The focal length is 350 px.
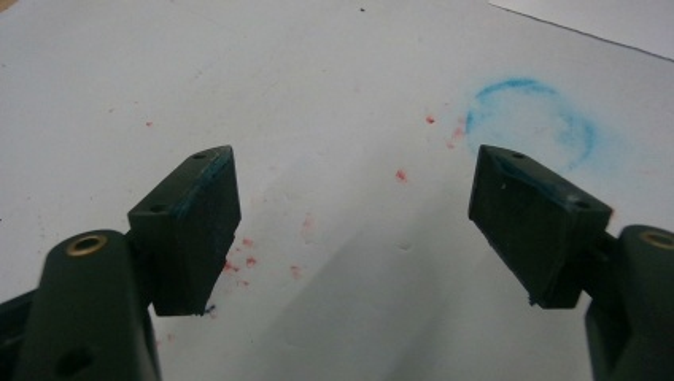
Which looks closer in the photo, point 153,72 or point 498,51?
point 498,51

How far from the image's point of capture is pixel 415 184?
0.135 meters

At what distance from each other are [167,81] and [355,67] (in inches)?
4.31

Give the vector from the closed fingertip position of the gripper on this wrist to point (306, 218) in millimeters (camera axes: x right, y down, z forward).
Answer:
(-17, 16, 31)

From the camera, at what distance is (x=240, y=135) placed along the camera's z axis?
6.54 inches

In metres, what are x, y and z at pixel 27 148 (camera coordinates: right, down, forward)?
(-0.177, -0.024, 0.195)

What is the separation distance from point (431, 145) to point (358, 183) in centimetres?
3.4

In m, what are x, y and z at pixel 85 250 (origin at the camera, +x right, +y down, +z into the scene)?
(-0.052, 0.012, 0.071)

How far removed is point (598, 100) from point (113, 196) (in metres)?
0.217

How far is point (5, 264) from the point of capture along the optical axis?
158mm

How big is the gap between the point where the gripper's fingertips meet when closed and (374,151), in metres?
0.042

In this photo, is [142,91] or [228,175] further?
[142,91]

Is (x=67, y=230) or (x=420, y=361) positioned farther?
(x=67, y=230)

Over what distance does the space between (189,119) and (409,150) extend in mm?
114

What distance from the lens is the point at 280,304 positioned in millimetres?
125

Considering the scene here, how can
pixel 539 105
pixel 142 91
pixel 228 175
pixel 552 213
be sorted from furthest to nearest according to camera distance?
pixel 142 91 > pixel 539 105 > pixel 228 175 > pixel 552 213

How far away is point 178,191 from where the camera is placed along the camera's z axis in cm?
8.0

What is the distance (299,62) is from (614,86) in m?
0.141

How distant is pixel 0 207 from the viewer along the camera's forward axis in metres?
0.177

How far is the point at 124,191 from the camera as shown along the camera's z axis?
0.541ft

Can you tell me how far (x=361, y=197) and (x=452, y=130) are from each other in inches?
1.86

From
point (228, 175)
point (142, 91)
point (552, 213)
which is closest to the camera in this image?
point (552, 213)

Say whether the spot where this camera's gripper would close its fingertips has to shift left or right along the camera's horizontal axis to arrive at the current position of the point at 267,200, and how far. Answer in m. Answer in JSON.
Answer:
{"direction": "left", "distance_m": 0.034}

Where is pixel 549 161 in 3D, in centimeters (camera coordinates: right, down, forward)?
(7.9, -1.1, 12.9)

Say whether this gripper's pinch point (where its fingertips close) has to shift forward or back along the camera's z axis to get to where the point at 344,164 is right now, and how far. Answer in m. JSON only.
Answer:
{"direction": "forward", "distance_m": 0.039}

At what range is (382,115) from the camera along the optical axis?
154 millimetres

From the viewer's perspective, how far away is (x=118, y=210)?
0.160 meters
